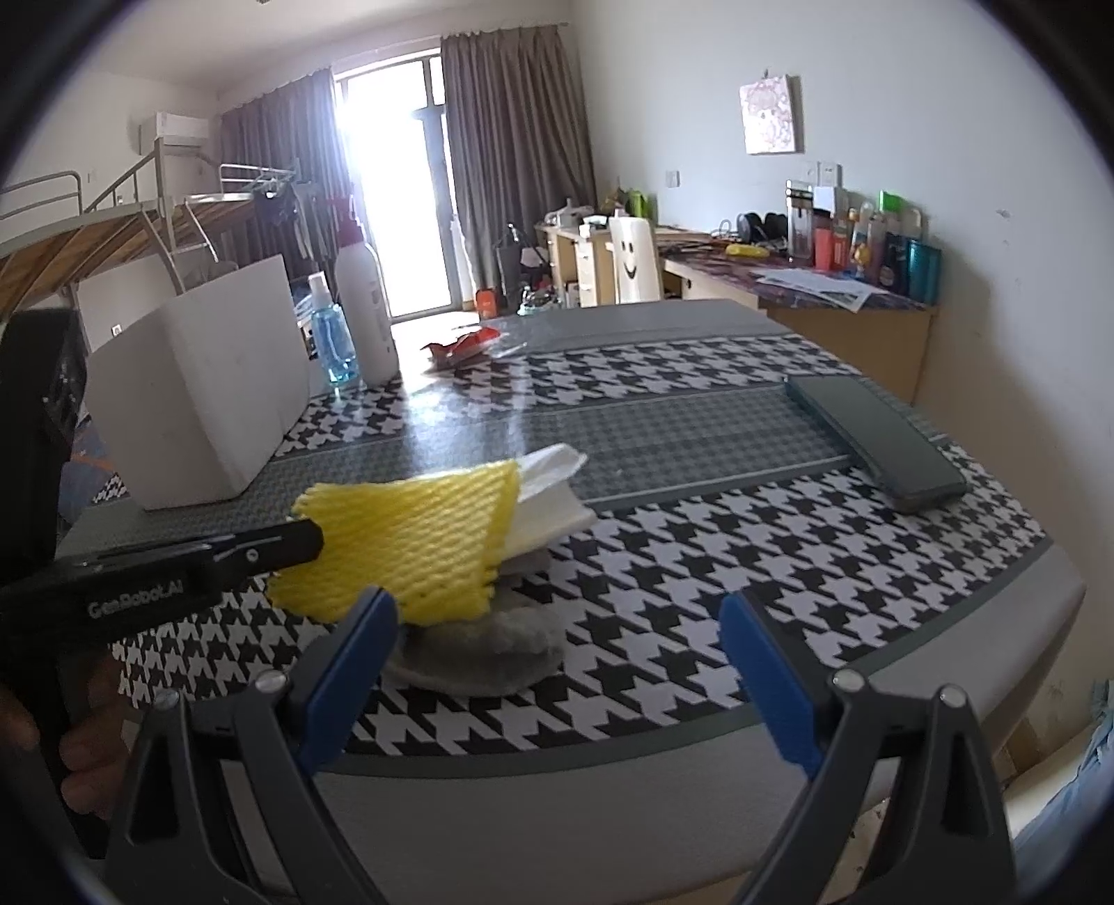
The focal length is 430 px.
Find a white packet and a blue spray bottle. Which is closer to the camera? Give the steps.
White packet: pixel (550, 488), depth: about 18.0 cm
Blue spray bottle: pixel (331, 335), depth: about 39.7 cm
Depths: 18.0 < 39.7
Closer to the camera: white packet
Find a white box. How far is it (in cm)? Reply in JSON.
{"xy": [202, 397], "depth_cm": 21.8}
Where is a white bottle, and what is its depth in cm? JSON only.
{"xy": [365, 314], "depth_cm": 35.8}
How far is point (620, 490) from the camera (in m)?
0.231
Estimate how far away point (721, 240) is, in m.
1.127
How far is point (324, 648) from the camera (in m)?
0.080
